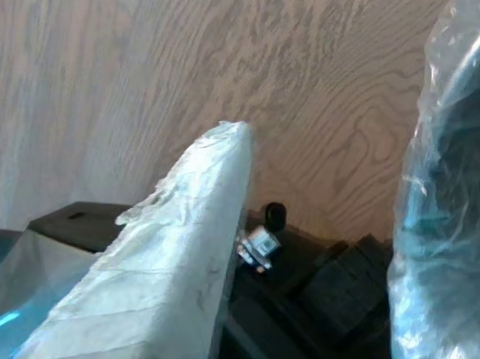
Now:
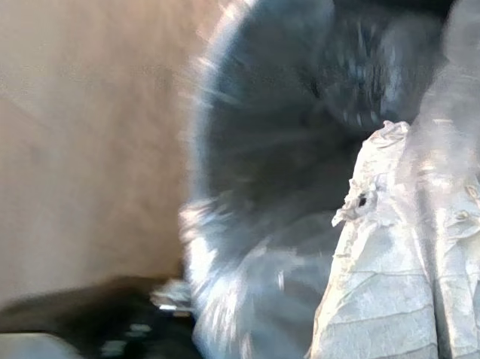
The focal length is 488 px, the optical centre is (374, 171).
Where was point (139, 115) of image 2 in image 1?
[239, 27]
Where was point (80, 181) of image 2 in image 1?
[160, 84]
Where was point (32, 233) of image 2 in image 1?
[101, 125]
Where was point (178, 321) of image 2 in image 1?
[252, 278]
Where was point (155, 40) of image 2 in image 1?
out of view
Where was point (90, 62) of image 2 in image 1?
out of view
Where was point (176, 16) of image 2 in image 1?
out of view
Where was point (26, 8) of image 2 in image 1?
out of view
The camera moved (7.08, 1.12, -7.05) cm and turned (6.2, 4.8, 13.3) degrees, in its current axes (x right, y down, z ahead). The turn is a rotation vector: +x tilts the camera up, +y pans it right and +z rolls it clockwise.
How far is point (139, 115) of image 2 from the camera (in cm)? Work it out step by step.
Match in image 1: (239, 27)
Lens distortion: small
Without the rotation = (239, 27) rotated by (-6.2, -4.8, -13.3) degrees = (174, 119)
Disparity in x = 174 - 139 = 35 px
Pixels from centre = 174 - 374 = -200 px
Depth = (focal length * move right - pixels from centre * move ahead) / disparity = (488 * 7.08 - (-200) * (-7.05)) / 35 = (3455.04 - 1410) / 35 = 2045.04 / 35 = 58.4 cm
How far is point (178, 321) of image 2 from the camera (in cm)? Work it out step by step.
Match in image 1: (252, 278)
Lens distortion: small
Without the rotation = (252, 278) rotated by (-6.2, -4.8, -13.3) degrees = (239, 370)
Disparity in x = 239 - 178 = 61 px
Pixels from centre = 239 - 374 = -135 px
Depth = (focal length * move right - pixels from centre * move ahead) / disparity = (488 * 7.08 - (-135) * (-7.05)) / 61 = (3455.04 - 951.75) / 61 = 2503.29 / 61 = 41.0 cm
